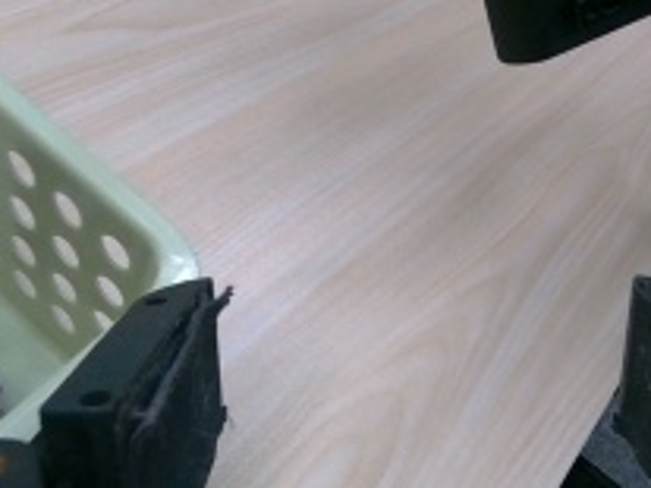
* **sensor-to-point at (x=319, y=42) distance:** 0.334 m.
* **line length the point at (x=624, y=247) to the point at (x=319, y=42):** 0.174 m.
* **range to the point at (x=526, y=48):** 0.172 m.
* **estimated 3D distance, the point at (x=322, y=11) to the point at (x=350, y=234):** 0.140 m.
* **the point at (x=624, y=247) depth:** 0.309 m.
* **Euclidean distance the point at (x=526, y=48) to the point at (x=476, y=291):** 0.121 m.
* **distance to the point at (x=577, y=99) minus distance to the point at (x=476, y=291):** 0.100 m.
